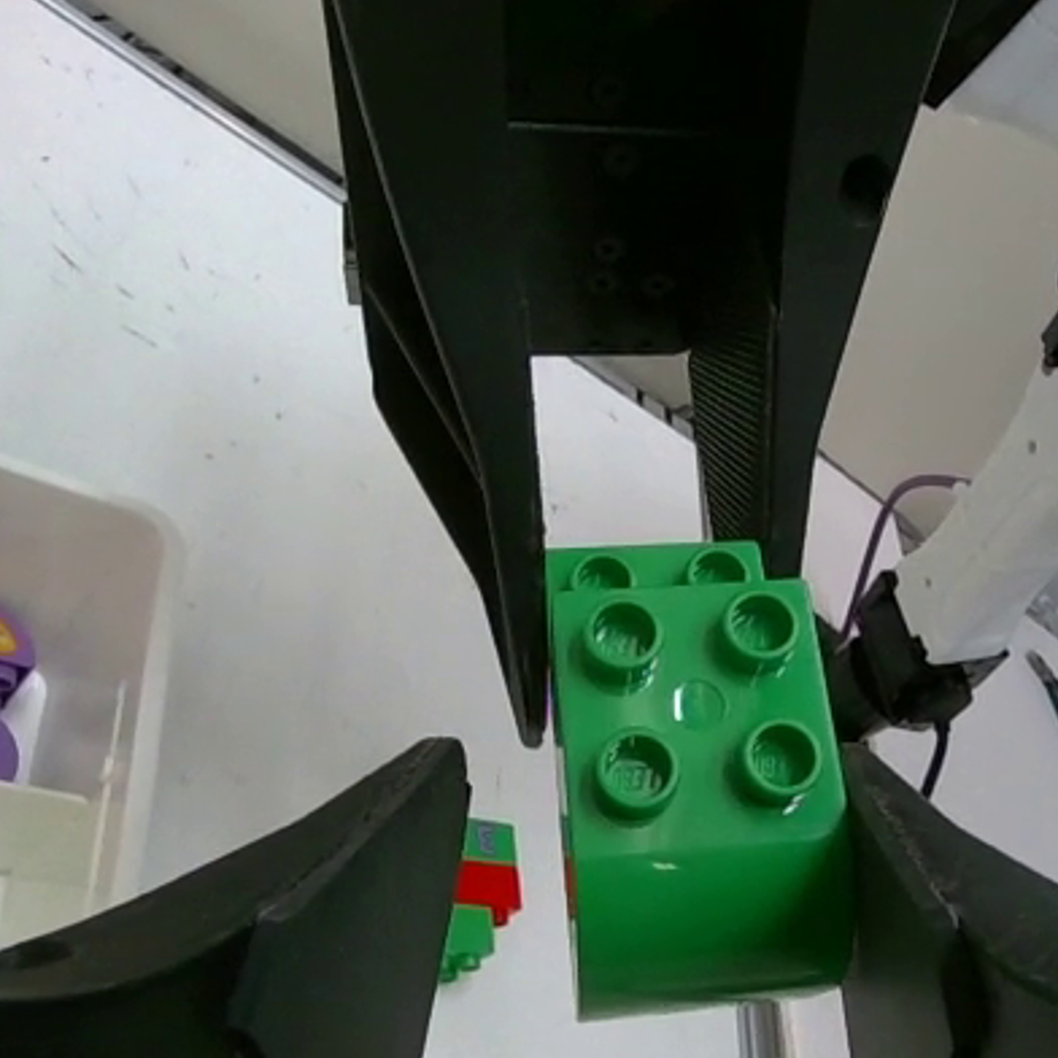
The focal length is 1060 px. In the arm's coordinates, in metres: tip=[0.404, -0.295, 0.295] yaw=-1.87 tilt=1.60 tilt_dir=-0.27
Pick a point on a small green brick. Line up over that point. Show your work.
Small green brick: at (476, 956)
Where the gripper would land: (637, 763)
Gap right in the picture ≈ 0.129 m, ignoring height (the point only appears left of the landing spot because of the viewpoint)
Gap up in the picture ≈ 0.102 m, ignoring height (the point only appears below the landing spot because of the viewpoint)
Picture right, in the arm's axes = (cos(yaw), sin(yaw)) = (cos(-1.87), sin(-1.87)) = (-0.295, -0.956)
Picture up, in the arm's axes = (-sin(yaw), cos(yaw)) = (0.956, -0.295)
Move = gap right × picture right + gap up × picture up = 0.129 × (-0.295, -0.956) + 0.102 × (0.956, -0.295) = (0.059, -0.153) m
Goal = tip + move = (0.404, -0.295) + (0.059, -0.153) = (0.463, -0.448) m
Distance to move = √(0.059² + (-0.153)²) = 0.164 m
Lined up before the move (within 0.02 m)? 0.164 ≥ 0.02, so no
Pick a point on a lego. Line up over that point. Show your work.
Lego: at (705, 794)
Where the gripper would land: (637, 763)
Gap right in the picture ≈ -0.011 m, ignoring height (the point only appears right of the landing spot because of the viewpoint)
Gap up in the picture ≈ -0.023 m
Picture right, in the arm's axes = (cos(yaw), sin(yaw)) = (cos(-1.87), sin(-1.87)) = (-0.295, -0.956)
Picture up, in the arm's axes = (-sin(yaw), cos(yaw)) = (0.956, -0.295)
Move = gap right × picture right + gap up × picture up = -0.011 × (-0.295, -0.956) + (-0.023) × (0.956, -0.295) = (-0.019, 0.017) m
Goal = tip + move = (0.404, -0.295) + (-0.019, 0.017) = (0.385, -0.278) m
Distance to move = √((-0.019)² + 0.017²) = 0.025 m
Lined up before the move (within 0.02 m)? 0.025 ≥ 0.02, so no
